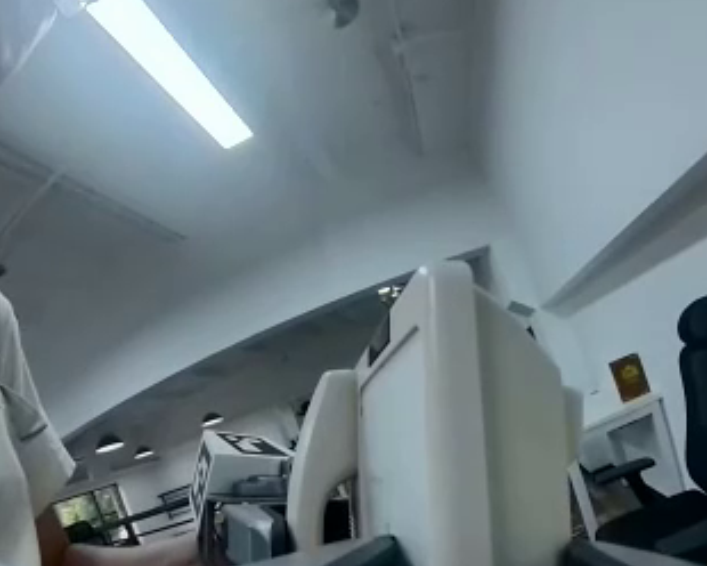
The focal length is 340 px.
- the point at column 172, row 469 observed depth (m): 4.78
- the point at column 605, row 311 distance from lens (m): 1.66
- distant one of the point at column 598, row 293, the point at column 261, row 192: point at column 261, row 192
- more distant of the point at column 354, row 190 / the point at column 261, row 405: point at column 261, row 405
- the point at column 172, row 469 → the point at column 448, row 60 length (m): 5.88
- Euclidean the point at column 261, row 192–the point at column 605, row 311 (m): 3.20
